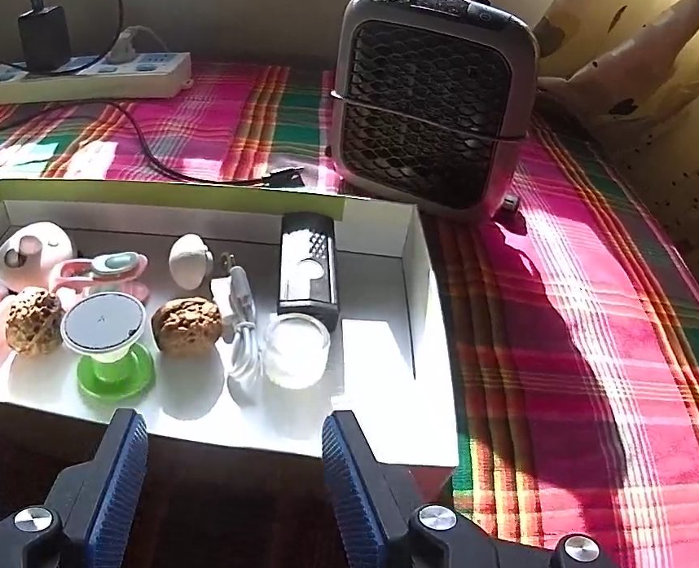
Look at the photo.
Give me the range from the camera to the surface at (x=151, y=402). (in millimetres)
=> 186
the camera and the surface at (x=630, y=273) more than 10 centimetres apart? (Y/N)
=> Y
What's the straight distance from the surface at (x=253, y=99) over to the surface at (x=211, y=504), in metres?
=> 0.379
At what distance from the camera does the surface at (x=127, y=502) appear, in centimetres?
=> 8.9
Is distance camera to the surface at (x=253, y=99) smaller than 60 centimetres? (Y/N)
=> Y
